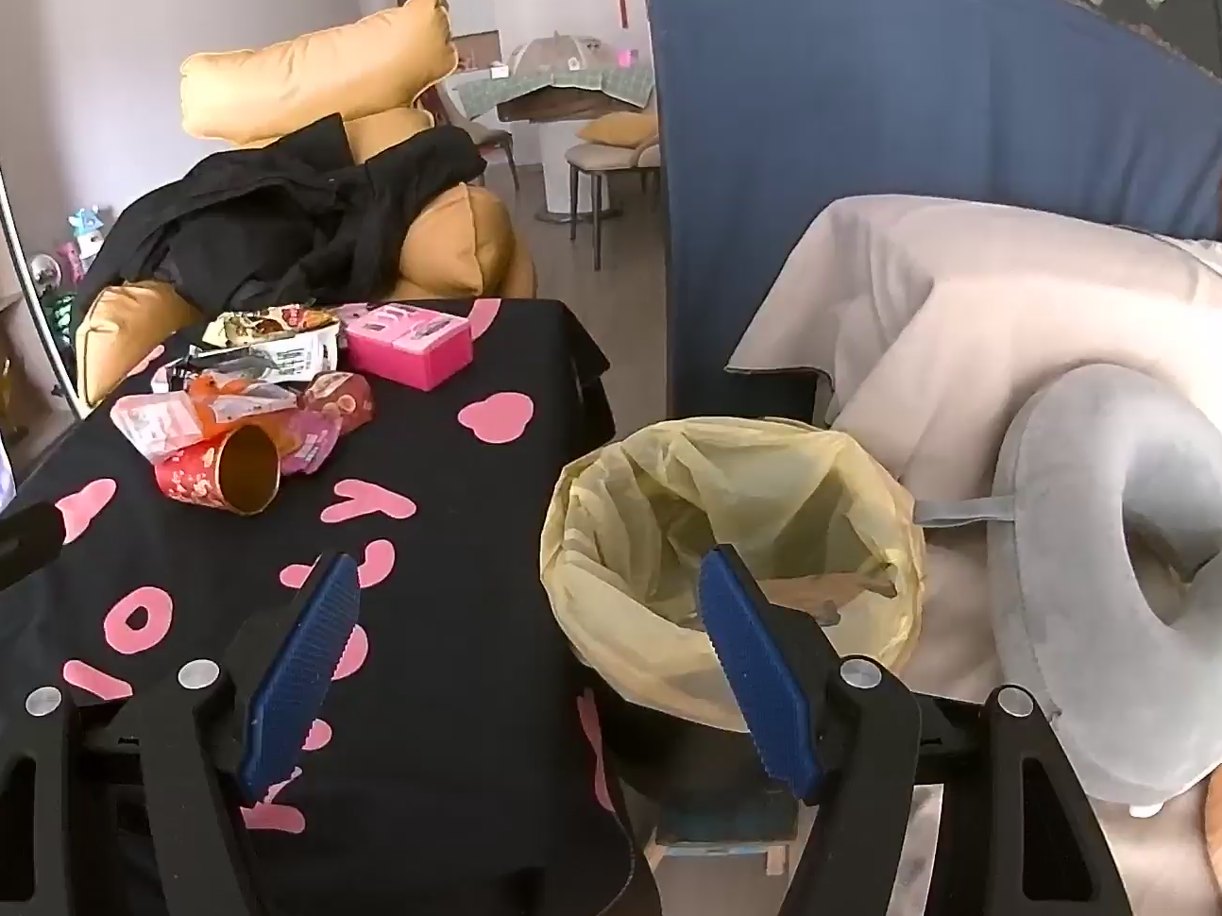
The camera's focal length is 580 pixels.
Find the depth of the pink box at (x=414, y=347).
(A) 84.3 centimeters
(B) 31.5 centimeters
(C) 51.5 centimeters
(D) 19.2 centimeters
C
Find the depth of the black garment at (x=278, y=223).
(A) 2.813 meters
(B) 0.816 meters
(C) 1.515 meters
B
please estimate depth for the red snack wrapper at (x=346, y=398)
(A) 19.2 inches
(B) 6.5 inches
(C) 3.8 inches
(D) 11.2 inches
A
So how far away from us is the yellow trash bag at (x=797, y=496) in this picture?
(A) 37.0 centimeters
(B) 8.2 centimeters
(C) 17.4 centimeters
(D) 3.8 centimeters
A
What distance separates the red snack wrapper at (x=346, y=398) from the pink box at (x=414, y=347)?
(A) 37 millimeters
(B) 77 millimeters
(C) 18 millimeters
B
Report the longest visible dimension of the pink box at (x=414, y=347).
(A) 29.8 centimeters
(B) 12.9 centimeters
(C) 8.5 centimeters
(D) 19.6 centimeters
B
